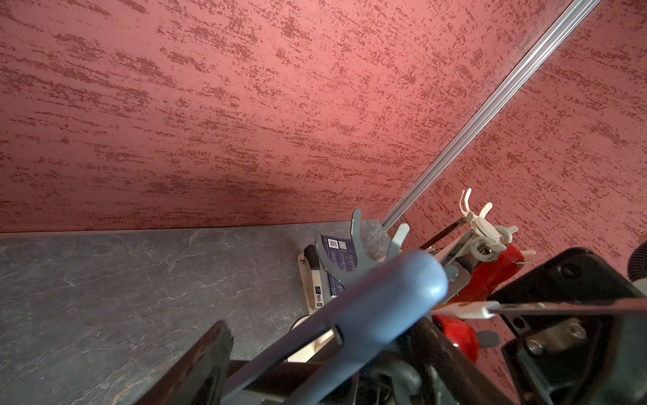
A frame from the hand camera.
Q: The gripper should point straight at the blue tong handle at [392, 290]. How far must it move in each in-plane direction? Roughly is fine. Say it as you would aloud.
A: two centimetres right, then three centimetres up
